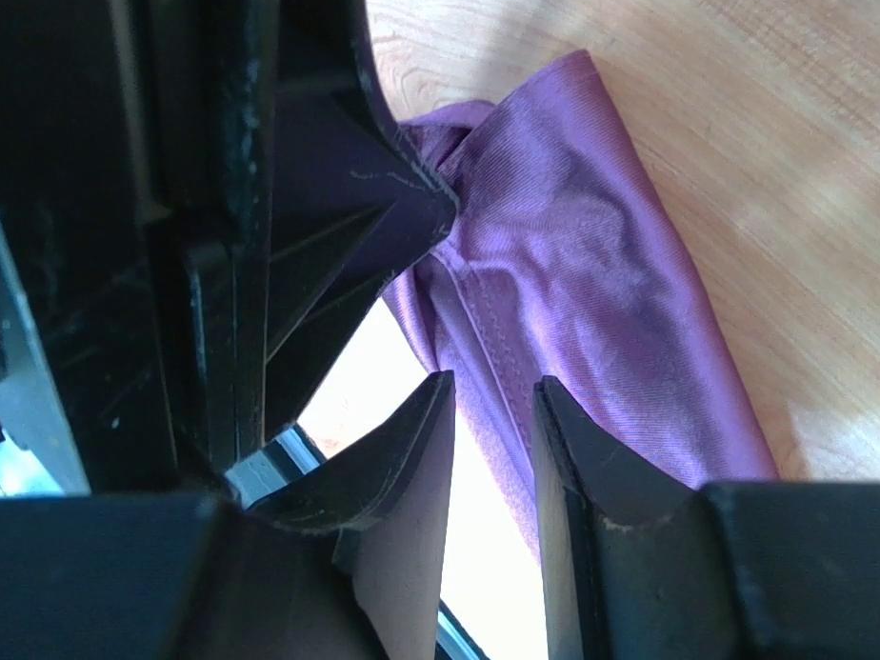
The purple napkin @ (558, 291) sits 1.2 in from the gripper's fingertips.
